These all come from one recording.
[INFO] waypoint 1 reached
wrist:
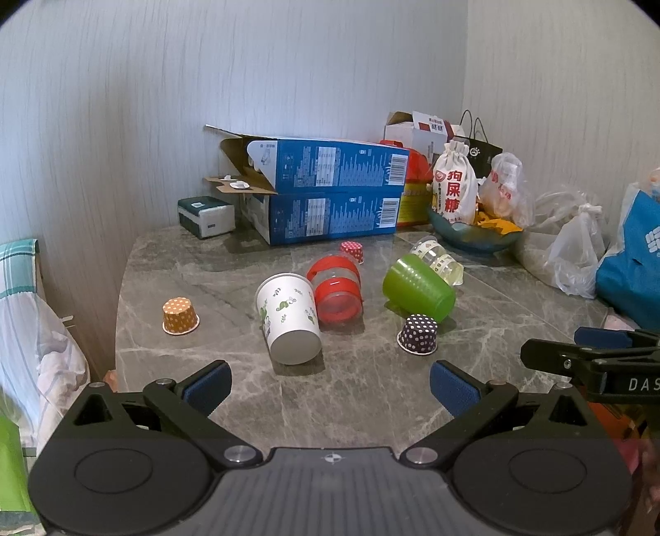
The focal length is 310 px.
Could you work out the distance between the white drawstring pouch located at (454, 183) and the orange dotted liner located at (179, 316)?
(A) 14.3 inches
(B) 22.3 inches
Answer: (B)
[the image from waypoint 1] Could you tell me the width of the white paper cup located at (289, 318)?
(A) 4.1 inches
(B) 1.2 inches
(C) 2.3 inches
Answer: (C)
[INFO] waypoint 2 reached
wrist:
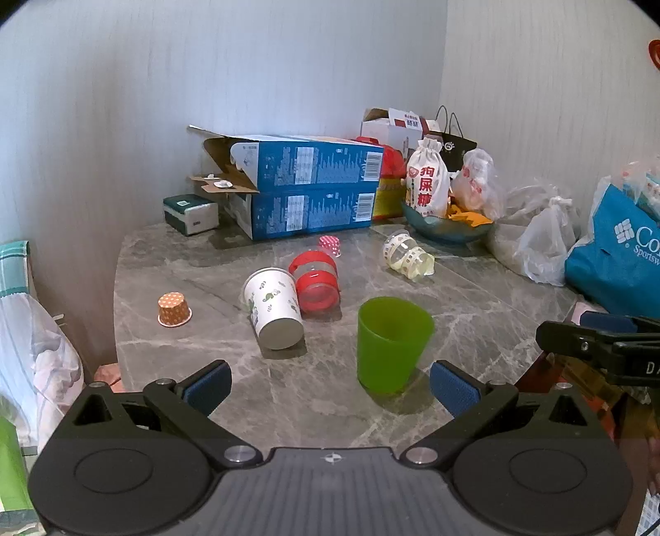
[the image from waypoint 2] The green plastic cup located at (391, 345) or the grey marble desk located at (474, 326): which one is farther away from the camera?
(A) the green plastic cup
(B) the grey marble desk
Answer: (B)
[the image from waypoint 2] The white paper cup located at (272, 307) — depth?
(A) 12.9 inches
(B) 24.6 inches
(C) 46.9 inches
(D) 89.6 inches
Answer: (A)
